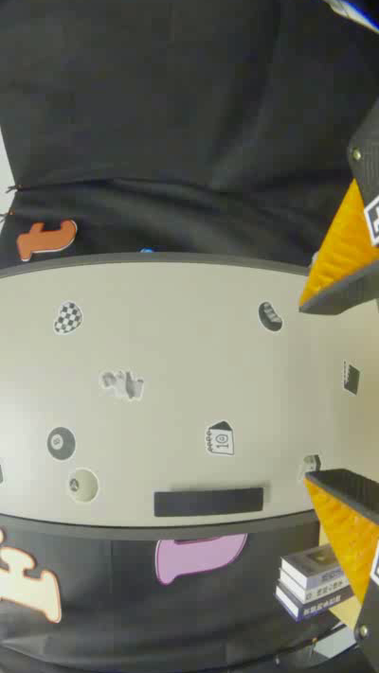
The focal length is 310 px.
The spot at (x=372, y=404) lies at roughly 0.436 m from the camera.
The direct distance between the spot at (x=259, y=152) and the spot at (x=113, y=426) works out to 1.139 m.
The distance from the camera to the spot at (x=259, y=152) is 1.027 m.
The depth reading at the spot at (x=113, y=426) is 0.374 m.
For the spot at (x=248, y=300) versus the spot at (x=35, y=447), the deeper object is the spot at (x=248, y=300).
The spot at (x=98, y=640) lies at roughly 0.534 m from the camera.
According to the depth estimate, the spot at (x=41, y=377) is 0.381 m from the camera.
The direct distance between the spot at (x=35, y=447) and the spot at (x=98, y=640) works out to 0.748 m.
